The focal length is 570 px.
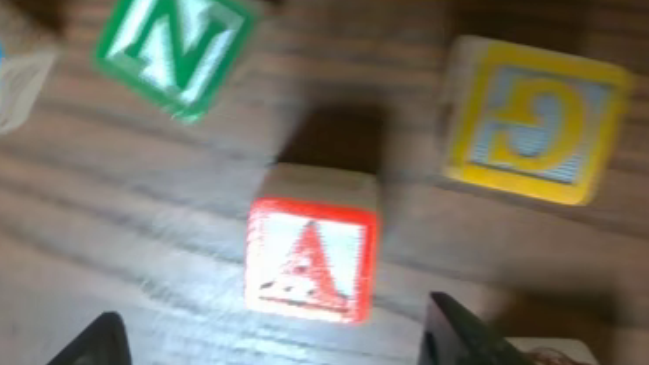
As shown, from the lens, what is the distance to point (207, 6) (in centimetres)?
11.8

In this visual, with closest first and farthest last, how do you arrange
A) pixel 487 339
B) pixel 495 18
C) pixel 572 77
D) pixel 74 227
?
1. pixel 487 339
2. pixel 572 77
3. pixel 495 18
4. pixel 74 227

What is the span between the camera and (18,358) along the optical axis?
186 millimetres

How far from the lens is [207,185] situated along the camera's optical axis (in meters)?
0.163

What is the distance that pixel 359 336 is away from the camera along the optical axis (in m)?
0.174

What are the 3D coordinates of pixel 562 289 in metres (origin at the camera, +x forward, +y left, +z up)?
(0.166, -0.064, -0.029)

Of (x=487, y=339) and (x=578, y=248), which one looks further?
(x=578, y=248)

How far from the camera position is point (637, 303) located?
6.51 inches

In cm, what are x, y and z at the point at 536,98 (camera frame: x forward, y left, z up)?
(12.0, -4.3, 1.7)

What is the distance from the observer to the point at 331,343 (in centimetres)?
17.6

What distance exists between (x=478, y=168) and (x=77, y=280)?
0.414ft

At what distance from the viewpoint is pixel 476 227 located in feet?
0.531

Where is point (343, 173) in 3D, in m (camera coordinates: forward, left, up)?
(0.156, -0.005, 0.003)

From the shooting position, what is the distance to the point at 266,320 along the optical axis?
175 millimetres

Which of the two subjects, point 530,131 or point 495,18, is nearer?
point 530,131

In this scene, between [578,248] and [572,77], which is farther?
[578,248]

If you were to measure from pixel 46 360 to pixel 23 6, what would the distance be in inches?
4.57

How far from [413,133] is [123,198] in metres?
0.086

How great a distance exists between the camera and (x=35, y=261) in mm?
174

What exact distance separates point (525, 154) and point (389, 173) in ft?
0.140

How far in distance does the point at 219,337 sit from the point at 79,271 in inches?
1.93

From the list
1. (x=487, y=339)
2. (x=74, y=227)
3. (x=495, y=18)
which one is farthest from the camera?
(x=74, y=227)

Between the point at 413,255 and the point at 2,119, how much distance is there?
0.120 meters
